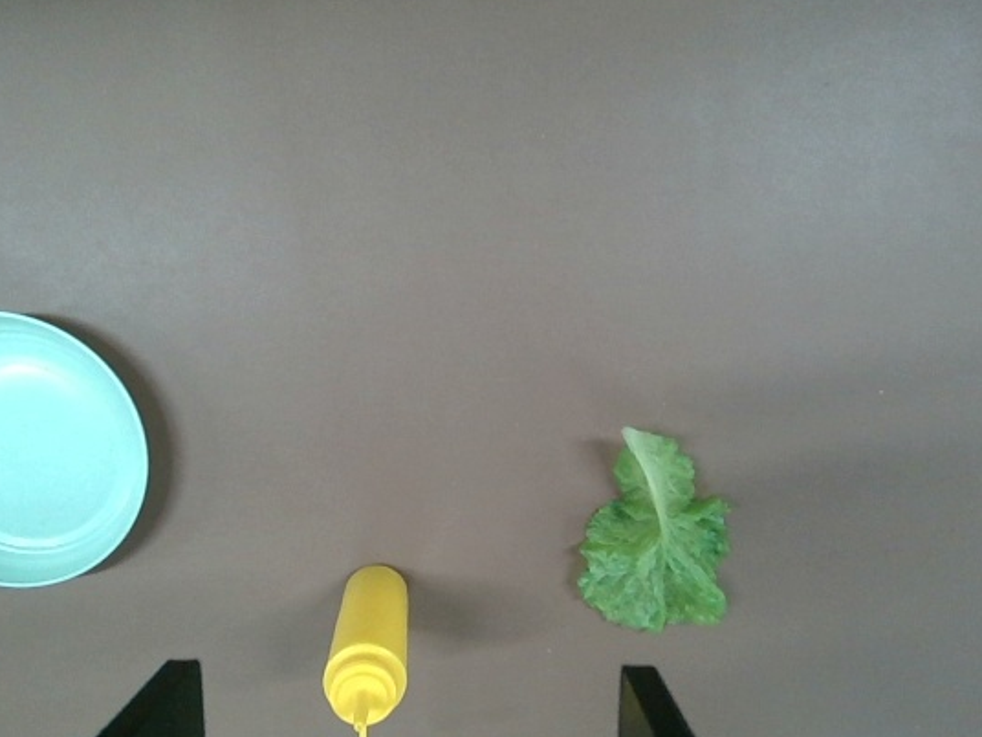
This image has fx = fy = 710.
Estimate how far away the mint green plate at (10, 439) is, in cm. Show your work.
True span: about 19.7 cm
Opposite edges: (10, 314), (10, 585)
Apparent span = 585 - 314 = 271 px
Distance = focal length * true span / apparent span = 710 * 19.7 / 271 = 51.6 cm
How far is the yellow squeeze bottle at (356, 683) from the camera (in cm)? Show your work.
True span: about 4.6 cm
Opposite edges: (325, 676), (402, 694)
Apparent span = sqrt((402 - 325)^2 + (694 - 676)^2) = 79 px
Distance = focal length * true span / apparent span = 710 * 4.6 / 79 = 41.3 cm
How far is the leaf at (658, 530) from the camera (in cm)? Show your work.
True span: about 10.7 cm
Opposite edges: (586, 526), (727, 534)
Apparent span = sqrt((727 - 586)^2 + (534 - 526)^2) = 141 px
Distance = focal length * true span / apparent span = 710 * 10.7 / 141 = 53.9 cm
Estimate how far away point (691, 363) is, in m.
0.511
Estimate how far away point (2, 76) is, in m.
0.470
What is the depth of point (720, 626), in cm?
55.2
